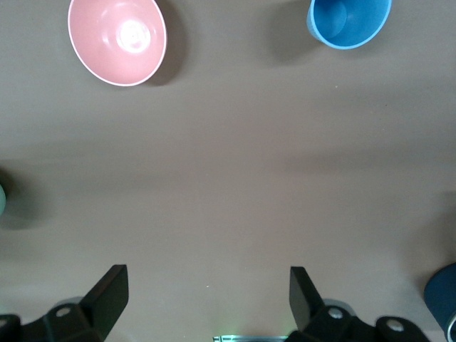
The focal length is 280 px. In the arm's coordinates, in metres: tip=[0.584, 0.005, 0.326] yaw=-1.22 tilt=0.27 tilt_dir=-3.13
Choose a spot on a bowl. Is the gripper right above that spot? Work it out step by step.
Bowl: at (117, 35)
Going straight down, the gripper lands at: (238, 137)
Error right in the picture ≈ -0.181 m
Error up in the picture ≈ 0.158 m
Picture right, in the arm's axes = (cos(yaw), sin(yaw)) = (cos(-1.22), sin(-1.22)) = (0.344, -0.939)
Picture up, in the arm's axes = (-sin(yaw), cos(yaw)) = (0.939, 0.344)
Move = error right * picture right + error up * picture up = -0.181 * (0.344, -0.939) + 0.158 * (0.939, 0.344) = (0.086, 0.224) m
Target = tip + move = (0.584, 0.005) + (0.086, 0.224) = (0.670, 0.229) m
Length of the move = sqrt(0.086^2 + 0.224^2) = 0.240 m
Lined up (within 0.02 m)? 0.240 >= 0.02, so no
